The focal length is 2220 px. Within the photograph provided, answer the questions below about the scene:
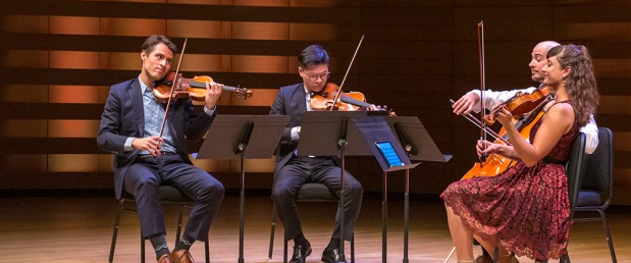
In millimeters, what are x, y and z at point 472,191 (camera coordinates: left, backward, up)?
(-625, -8830, -237)

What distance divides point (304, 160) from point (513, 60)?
6.25 metres

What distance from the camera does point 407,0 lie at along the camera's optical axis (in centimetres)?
1858

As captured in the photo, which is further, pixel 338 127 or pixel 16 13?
pixel 16 13

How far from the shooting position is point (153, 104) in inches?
447

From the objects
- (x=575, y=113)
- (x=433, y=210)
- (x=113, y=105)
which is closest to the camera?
(x=575, y=113)

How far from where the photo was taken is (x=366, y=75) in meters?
19.0

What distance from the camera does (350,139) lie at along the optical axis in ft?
34.5

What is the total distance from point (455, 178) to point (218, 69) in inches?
87.4

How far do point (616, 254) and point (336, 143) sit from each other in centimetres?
282

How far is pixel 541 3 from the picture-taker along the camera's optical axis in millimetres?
17697

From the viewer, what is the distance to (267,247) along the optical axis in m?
12.9

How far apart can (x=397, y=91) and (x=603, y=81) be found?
2.09 m

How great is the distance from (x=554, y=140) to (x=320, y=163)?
10.9 ft

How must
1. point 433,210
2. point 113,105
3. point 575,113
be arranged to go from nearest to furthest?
point 575,113 → point 113,105 → point 433,210

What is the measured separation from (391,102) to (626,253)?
253 inches

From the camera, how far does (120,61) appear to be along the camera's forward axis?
61.0ft

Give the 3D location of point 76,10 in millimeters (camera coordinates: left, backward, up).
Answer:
(1963, -18287, 994)

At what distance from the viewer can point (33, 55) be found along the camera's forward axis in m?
18.3

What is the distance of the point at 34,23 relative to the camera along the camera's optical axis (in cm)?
1828

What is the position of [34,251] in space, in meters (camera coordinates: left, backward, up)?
(1.54, -12.17, -0.66)

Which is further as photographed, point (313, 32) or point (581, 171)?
point (313, 32)

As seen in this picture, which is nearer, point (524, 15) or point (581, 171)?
point (581, 171)
